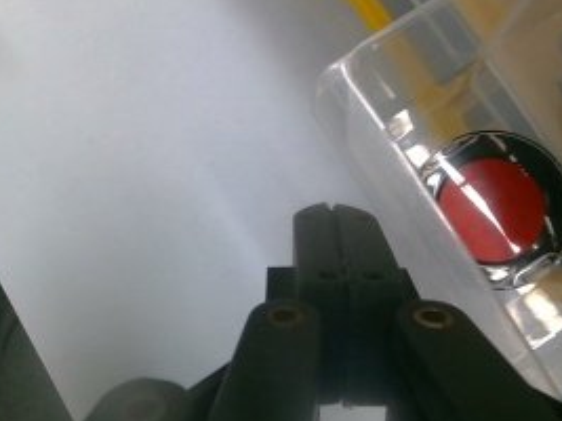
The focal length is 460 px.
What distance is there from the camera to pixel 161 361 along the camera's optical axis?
12.20 inches

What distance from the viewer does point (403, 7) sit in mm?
275

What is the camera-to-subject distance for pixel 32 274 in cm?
32.4

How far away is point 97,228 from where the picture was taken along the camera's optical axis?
1.056ft

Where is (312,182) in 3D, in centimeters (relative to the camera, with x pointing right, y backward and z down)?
(2.2, -31.1, -1.9)

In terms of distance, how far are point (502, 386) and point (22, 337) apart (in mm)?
472

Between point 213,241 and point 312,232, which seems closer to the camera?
point 312,232

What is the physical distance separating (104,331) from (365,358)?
276mm

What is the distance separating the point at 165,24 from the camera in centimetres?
33.0

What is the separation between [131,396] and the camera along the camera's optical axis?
0.059 metres

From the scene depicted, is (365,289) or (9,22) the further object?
(9,22)

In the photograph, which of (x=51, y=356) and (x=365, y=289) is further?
(x=51, y=356)

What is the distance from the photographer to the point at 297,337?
0.070 m

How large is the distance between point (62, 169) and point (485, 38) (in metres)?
0.281

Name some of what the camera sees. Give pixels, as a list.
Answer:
- round red disc [495, 211]

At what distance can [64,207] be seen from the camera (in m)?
0.326

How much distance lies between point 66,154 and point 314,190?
0.587 feet

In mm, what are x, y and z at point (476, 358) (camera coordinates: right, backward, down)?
(27, -63, 21)
